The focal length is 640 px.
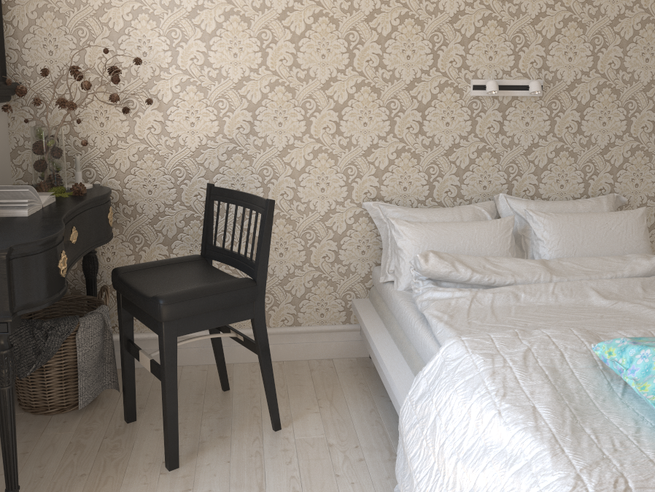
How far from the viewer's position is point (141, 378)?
110 inches

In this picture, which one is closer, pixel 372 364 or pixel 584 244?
pixel 584 244

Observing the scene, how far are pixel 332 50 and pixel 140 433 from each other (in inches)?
66.4

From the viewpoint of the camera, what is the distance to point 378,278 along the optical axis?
111 inches

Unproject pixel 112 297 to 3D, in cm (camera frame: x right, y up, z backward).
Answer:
(-93, -22, -282)

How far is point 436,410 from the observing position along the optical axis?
172 cm

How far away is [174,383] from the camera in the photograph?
210 cm

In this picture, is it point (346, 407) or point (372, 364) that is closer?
point (346, 407)

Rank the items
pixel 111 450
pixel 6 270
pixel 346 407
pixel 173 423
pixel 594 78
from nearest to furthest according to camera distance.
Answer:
pixel 6 270 → pixel 173 423 → pixel 111 450 → pixel 346 407 → pixel 594 78

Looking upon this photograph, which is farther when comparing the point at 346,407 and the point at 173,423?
the point at 346,407

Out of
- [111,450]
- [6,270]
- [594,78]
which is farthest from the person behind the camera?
[594,78]

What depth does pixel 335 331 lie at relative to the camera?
2977mm

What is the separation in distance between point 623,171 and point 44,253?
2.50 meters

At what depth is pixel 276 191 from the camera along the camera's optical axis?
2801 millimetres

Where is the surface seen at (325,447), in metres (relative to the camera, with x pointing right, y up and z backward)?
(-0.01, -0.69, -2.30)

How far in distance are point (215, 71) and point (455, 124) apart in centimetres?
107

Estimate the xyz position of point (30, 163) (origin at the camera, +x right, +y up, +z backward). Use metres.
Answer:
(-1.23, 0.34, -2.64)

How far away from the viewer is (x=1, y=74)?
2.48 meters

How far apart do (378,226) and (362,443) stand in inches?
37.0

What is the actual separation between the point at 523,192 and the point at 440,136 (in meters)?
0.48

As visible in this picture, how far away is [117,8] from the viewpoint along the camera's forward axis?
253 cm

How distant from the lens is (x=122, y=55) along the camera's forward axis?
2461mm

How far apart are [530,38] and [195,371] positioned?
81.9 inches
